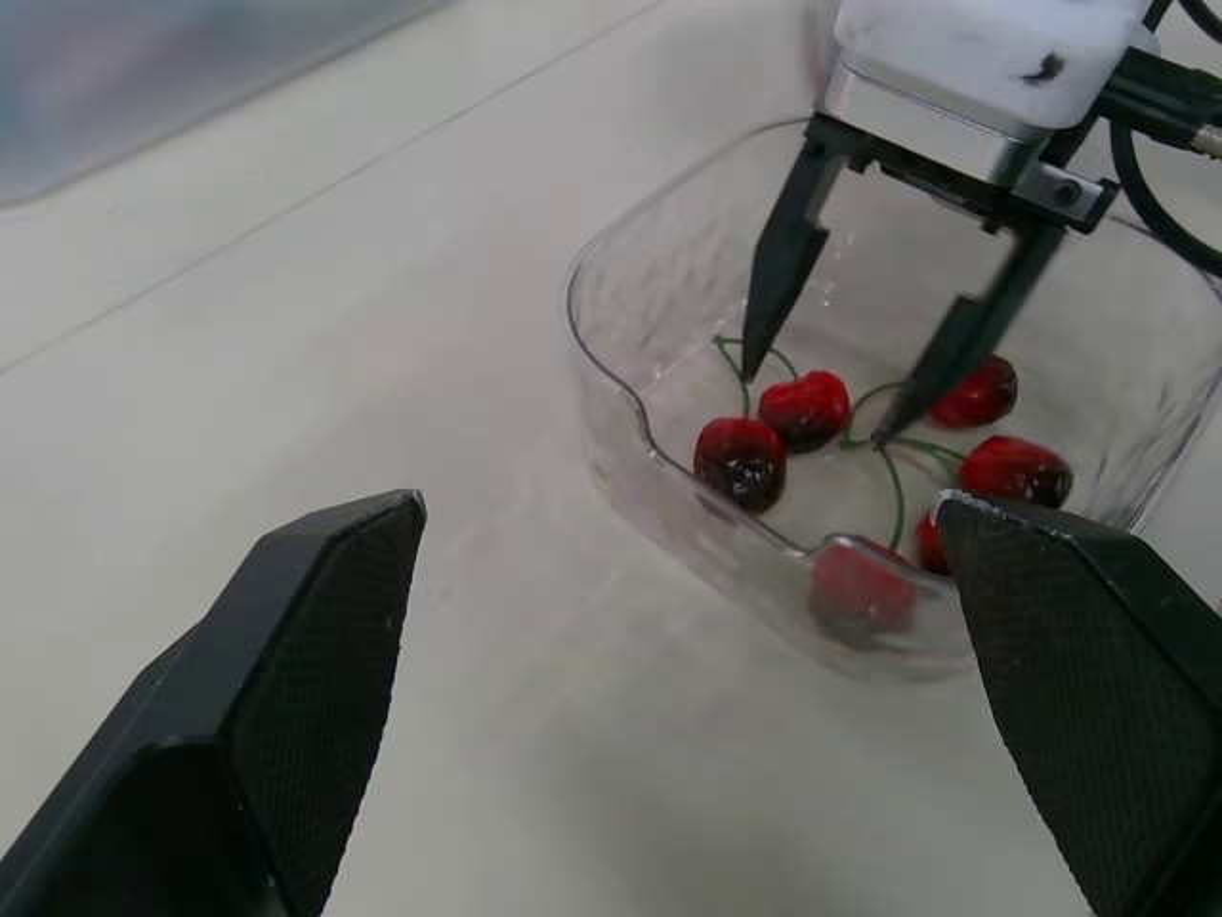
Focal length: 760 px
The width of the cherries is 2.8 cm.
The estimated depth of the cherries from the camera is 25.0 cm.
